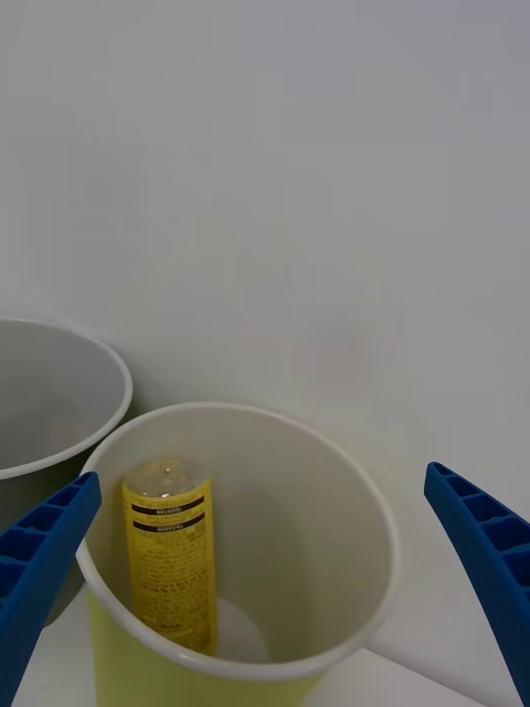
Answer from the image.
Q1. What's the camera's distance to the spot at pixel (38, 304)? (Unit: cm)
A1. 41.6

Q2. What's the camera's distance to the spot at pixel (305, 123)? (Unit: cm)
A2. 29.5

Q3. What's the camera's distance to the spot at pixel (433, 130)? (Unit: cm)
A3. 27.0

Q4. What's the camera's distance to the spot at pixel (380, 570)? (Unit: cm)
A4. 26.9

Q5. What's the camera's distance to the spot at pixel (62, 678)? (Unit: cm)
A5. 36.0

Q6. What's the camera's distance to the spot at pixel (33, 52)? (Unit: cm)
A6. 32.8

